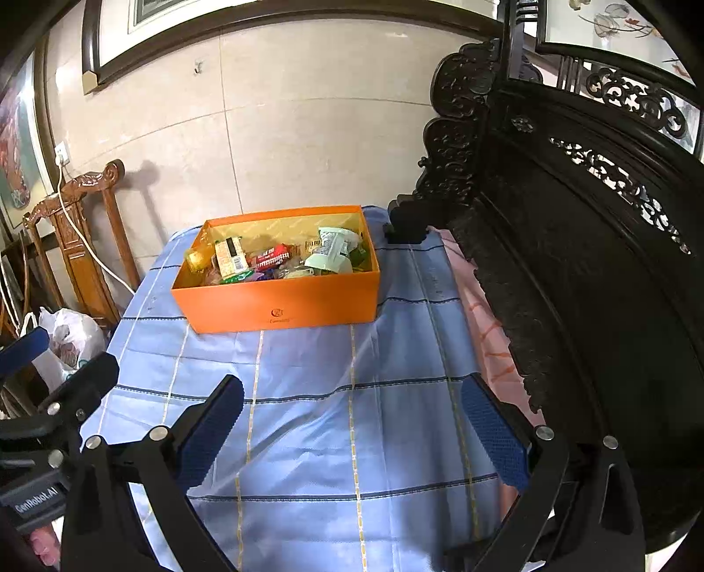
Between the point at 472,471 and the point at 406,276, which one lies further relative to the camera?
the point at 406,276

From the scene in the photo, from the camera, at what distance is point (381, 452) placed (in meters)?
0.33

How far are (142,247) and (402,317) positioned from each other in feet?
2.81

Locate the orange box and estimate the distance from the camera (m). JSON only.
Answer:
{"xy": [282, 304], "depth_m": 0.414}

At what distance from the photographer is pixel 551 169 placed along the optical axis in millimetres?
296

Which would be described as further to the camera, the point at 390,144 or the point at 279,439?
the point at 390,144

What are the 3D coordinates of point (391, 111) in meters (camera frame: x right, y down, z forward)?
(0.086, -0.408, 0.486)

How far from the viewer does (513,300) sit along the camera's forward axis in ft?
1.30

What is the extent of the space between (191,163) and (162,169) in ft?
0.33

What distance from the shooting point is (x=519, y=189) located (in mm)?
386

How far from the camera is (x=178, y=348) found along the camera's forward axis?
0.42 meters

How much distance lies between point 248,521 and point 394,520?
188 mm

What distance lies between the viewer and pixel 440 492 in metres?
0.28

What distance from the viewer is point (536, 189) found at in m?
0.34

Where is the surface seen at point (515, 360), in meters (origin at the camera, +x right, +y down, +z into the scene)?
(0.249, 0.094, 0.354)

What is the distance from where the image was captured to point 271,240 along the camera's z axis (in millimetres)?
566

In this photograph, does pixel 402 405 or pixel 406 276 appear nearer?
pixel 402 405

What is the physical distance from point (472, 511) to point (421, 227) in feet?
1.88
